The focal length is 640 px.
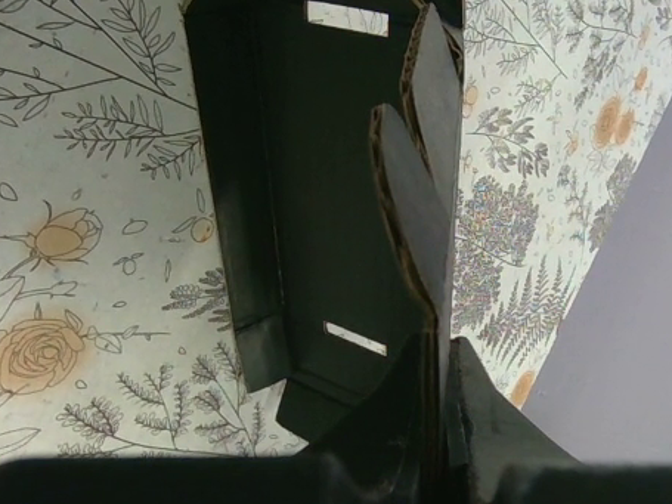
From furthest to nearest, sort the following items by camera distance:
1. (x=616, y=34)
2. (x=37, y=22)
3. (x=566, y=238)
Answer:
(x=566, y=238), (x=616, y=34), (x=37, y=22)

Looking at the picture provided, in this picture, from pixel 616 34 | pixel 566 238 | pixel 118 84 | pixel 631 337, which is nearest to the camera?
pixel 118 84

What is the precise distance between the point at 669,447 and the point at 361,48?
1.676 ft

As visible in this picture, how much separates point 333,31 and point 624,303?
49.0cm

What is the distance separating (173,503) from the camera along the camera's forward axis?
34mm

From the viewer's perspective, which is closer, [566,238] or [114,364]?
[114,364]

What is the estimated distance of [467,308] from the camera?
41.0 cm

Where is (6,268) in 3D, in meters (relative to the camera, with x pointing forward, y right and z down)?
(0.196, -0.091, 0.005)

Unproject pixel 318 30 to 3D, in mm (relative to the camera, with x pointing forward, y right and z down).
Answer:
(193, -4, -65)

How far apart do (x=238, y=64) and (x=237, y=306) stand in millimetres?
92

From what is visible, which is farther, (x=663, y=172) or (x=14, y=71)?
(x=663, y=172)

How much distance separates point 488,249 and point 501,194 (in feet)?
0.121

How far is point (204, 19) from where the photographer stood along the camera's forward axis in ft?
0.676

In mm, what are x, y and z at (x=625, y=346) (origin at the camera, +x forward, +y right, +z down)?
(570, 274, 90)

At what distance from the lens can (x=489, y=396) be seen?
3.99 inches

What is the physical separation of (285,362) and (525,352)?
299mm

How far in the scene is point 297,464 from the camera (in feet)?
0.114

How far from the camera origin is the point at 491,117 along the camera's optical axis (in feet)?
1.125

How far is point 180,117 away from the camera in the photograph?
21.6cm

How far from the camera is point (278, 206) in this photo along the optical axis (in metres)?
0.241

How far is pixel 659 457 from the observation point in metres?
0.535

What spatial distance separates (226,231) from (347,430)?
0.159 metres

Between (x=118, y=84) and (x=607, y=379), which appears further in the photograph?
(x=607, y=379)
